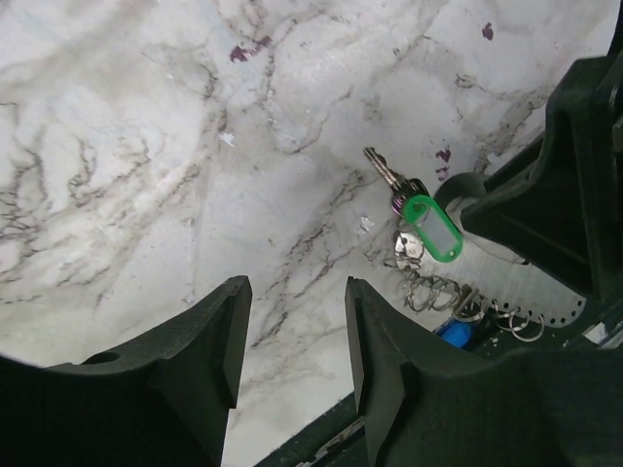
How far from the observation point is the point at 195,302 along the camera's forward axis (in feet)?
0.739

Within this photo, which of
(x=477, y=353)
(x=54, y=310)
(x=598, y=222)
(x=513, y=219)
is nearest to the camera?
(x=598, y=222)

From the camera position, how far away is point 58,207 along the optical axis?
0.206 meters

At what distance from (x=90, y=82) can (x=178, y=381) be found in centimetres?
19.2

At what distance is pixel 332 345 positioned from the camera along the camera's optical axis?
9.59 inches

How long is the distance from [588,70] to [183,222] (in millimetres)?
193

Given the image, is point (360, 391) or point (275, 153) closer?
point (360, 391)

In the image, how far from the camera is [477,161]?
0.242 metres

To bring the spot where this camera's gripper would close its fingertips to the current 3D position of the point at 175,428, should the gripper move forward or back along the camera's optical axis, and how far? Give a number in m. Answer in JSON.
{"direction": "back", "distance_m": 0.076}

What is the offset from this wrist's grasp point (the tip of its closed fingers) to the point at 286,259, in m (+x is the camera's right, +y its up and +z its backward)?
(-0.010, 0.006, -0.082)

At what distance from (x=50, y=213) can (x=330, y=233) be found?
0.156 m

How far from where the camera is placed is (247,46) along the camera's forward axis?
0.210 m

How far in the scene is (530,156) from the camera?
190 mm

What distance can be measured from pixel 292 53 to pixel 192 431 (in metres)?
0.198

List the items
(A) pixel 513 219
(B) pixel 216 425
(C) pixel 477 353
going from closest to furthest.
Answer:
(B) pixel 216 425, (A) pixel 513 219, (C) pixel 477 353

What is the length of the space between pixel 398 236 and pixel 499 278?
7.9 cm

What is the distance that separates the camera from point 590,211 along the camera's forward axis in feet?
0.426

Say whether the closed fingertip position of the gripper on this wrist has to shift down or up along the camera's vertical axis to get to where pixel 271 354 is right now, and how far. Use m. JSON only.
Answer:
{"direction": "down", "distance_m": 0.054}

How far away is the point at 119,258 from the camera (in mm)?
215

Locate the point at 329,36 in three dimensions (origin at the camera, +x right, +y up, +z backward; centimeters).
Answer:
(0.8, 11.5, -21.7)

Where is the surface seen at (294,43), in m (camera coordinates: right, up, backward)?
(-0.011, 0.110, -0.214)

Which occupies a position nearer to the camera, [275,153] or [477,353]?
[275,153]

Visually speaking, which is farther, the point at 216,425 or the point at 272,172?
the point at 272,172

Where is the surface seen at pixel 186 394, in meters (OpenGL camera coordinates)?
(-0.027, -0.032, -0.079)

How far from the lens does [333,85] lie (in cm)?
22.1

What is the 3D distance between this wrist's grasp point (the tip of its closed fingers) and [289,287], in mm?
86

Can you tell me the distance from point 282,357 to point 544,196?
0.169 meters
